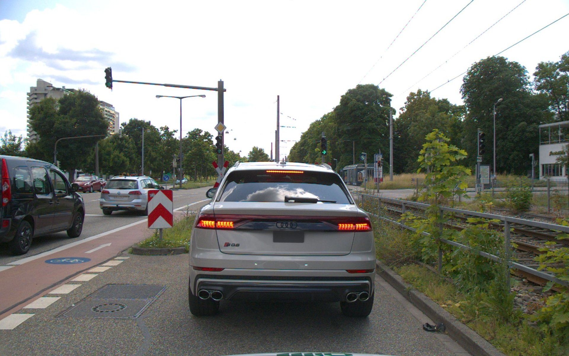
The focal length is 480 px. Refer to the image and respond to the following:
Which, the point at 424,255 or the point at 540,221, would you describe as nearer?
the point at 540,221

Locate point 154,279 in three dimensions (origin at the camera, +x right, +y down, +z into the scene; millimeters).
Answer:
(-1929, 1425, 6854)

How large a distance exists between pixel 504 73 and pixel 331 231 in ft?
236

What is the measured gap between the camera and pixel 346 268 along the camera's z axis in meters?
4.48

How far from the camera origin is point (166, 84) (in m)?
22.2

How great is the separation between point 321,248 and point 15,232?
681 centimetres

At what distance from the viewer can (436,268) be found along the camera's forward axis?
6912 millimetres

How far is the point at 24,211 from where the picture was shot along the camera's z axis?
28.7 ft

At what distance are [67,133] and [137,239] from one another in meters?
51.2

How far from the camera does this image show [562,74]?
75.5 metres

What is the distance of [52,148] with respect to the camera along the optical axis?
57.2 meters

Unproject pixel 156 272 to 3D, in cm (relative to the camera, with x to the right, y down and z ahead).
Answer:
(-206, 144, 743)

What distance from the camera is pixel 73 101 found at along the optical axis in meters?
61.1

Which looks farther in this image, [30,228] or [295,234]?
[30,228]

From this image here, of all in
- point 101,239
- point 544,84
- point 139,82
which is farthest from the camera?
point 544,84

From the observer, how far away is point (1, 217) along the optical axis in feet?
27.3

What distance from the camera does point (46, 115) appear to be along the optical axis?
5692 cm

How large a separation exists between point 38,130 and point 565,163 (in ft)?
181

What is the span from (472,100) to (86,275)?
7233 centimetres

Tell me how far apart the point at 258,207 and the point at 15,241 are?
20.9 feet

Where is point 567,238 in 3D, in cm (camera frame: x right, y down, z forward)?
(239, 51, 411)

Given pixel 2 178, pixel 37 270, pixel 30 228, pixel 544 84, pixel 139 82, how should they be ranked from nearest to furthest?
pixel 37 270, pixel 2 178, pixel 30 228, pixel 139 82, pixel 544 84

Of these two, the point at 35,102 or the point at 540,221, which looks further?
the point at 35,102
